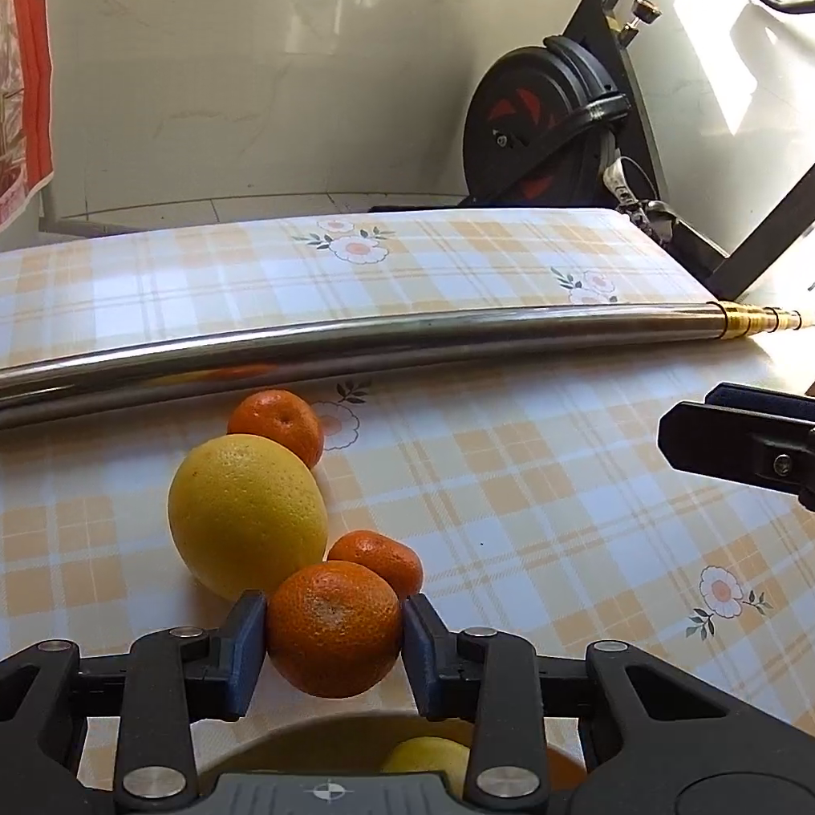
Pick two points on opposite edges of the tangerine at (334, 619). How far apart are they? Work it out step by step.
Actual size ≈ 3.3 cm
Endpoints: (334, 561), (334, 699)
Size in pixels = 699 - 561 = 138 px
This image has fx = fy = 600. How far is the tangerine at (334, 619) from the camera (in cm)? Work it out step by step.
Distance = focal length · actual size / size in pixels = 600 · 3.3 / 138 = 14.3 cm
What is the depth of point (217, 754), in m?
0.185
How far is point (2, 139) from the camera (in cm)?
77.2
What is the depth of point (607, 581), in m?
0.250
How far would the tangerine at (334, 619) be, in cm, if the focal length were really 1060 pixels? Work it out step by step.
Distance = focal length · actual size / size in pixels = 1060 · 3.3 / 138 = 25.3 cm
